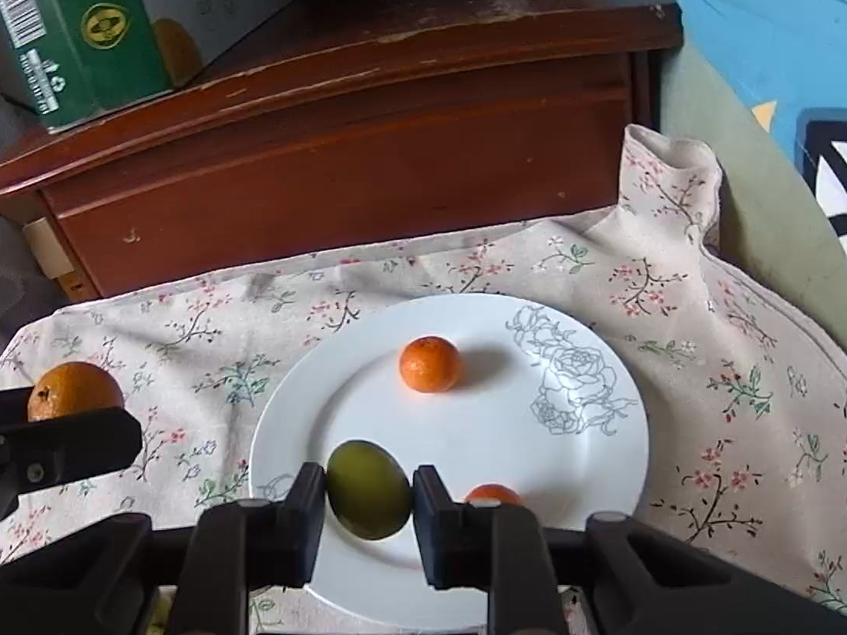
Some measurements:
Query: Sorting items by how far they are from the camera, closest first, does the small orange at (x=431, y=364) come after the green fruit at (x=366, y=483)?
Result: yes
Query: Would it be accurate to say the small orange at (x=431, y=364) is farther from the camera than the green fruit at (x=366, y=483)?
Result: yes
